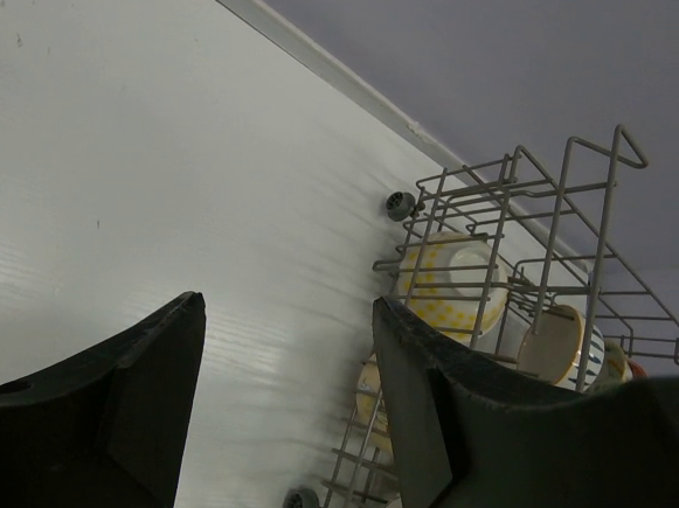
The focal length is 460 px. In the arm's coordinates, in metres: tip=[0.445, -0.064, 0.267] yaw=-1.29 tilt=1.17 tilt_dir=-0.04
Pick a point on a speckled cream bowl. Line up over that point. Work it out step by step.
Speckled cream bowl: pixel (451, 314)
Going straight down, the gripper lands at: (106, 318)
Error right in the image ≈ 0.290 m
Error up in the image ≈ 0.003 m
Image right, in the arm's axes = (cos(yaw), sin(yaw)) = (cos(-1.29), sin(-1.29)) = (0.277, -0.961)
Image up, in the arm's axes = (-sin(yaw), cos(yaw)) = (0.961, 0.277)
Move = error right * image right + error up * image up = 0.290 * (0.277, -0.961) + 0.003 * (0.961, 0.277) = (0.083, -0.278) m
Goal = tip + move = (0.445, -0.064) + (0.083, -0.278) = (0.528, -0.342) m
Length of the move = sqrt(0.083^2 + (-0.278)^2) = 0.290 m
Lined up before moving (within 0.02 m)? 0.290 >= 0.02, so no
